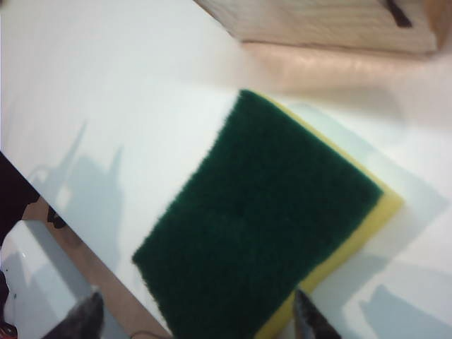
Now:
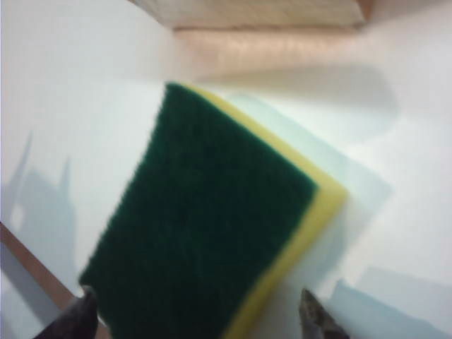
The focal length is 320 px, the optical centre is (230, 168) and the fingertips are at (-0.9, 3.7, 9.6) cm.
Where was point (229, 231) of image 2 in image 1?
[288, 227]
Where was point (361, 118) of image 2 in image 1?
[423, 136]
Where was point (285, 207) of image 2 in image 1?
[348, 208]
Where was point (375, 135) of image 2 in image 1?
[435, 152]
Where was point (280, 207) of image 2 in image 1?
[342, 208]
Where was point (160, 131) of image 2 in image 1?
[228, 130]
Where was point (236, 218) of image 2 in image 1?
[296, 215]
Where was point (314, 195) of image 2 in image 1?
[379, 199]
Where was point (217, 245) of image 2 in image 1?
[275, 238]
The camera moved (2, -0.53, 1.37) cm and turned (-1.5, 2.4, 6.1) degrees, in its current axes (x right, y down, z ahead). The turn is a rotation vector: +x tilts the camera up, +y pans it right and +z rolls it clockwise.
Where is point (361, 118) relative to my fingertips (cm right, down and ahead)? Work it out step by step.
Match in image 1: (423, 136)
Lens distortion: small
Without the rotation = (423, 136) rotated by (1.5, -2.4, -6.1) degrees = (401, 109)
Shift in x = 401 - 361 = 40 px
Pixels from centre = 401 - 230 = 171 px
Depth = (focal length · move right - pixels from centre · move ahead) / shift = (320 · 2 - 171 · 1.37) / 40 = (640 - 234.27) / 40 = 405.73 / 40 = 10.1 cm
Right of the camera = (x - centre x) · depth / focal length = (361 - 230) · 10.1 / 320 = 4.1 cm
Down from the camera = (y - centre y) · depth / focal length = (118 - 168) · 10.1 / 320 = -1.6 cm
Offset = (right, down, depth) - fingertips = (4.1, -1.6, 10.1) - (-0.9, 3.7, 9.6) = (5.0, -5.3, 0.5) cm
Between the fingers? no
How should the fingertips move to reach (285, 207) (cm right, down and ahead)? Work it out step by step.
Match in image 1: (348, 208)
Lens distortion: small
Without the rotation = (348, 208) rotated by (1.5, -2.4, -6.1) degrees = (336, 187)
Shift in x = 336 - 285 = 51 px
Pixels from centre = 336 - 230 = 106 px
Depth = (focal length · move right - pixels from centre · move ahead) / shift = (320 · 2 - 106 · 1.37) / 51 = (640 - 145.22) / 51 = 494.78 / 51 = 9.7 cm
Right of the camera = (x - centre x) · depth / focal length = (285 - 230) · 9.7 / 320 = 1.7 cm
Down from the camera = (y - centre y) · depth / focal length = (207 - 168) · 9.7 / 320 = 1.2 cm
Offset = (right, down, depth) - fingertips = (1.7, 1.2, 9.7) - (-0.9, 3.7, 9.6) = (2.6, -2.5, 0.1) cm
Between the fingers? no
